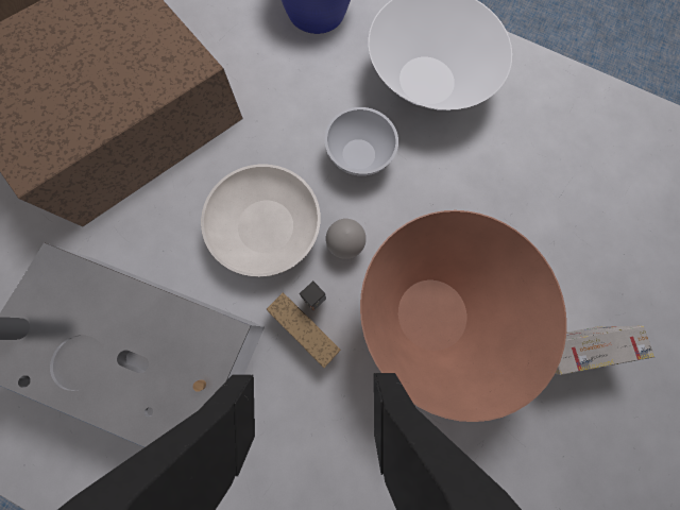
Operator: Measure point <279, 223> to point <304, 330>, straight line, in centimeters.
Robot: 12.3 centimeters
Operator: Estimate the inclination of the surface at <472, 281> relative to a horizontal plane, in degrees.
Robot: 58 degrees
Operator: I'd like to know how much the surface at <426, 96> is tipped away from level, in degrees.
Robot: 0 degrees
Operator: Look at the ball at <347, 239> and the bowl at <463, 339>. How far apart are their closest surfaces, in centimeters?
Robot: 4.1 centimeters
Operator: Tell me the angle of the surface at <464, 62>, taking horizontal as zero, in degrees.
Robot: 47 degrees
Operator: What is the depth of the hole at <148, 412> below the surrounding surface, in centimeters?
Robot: 0.5 centimeters
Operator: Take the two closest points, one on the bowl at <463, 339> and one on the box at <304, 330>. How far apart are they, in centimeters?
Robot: 4.5 centimeters
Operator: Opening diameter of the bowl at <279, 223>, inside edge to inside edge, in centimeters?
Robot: 11.6 centimeters
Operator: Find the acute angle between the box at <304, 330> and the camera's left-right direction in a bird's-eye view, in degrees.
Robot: 44 degrees
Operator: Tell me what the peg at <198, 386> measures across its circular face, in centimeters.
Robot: 0.8 centimeters
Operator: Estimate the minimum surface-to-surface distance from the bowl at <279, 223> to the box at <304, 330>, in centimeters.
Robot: 1.9 centimeters
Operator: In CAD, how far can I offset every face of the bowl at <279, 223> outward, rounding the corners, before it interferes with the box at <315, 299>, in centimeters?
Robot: 2.7 centimeters
